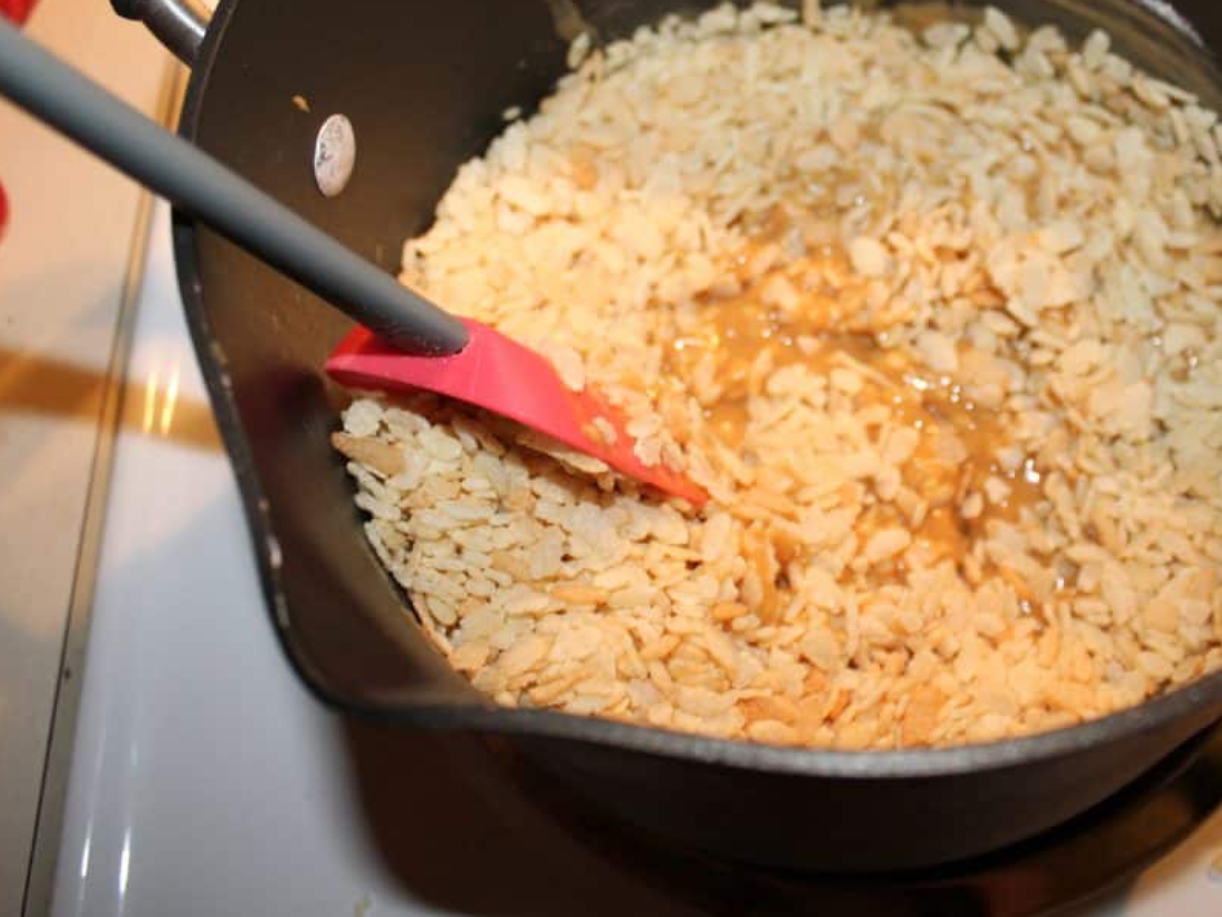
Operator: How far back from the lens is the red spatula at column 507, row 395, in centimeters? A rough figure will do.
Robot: 39 cm
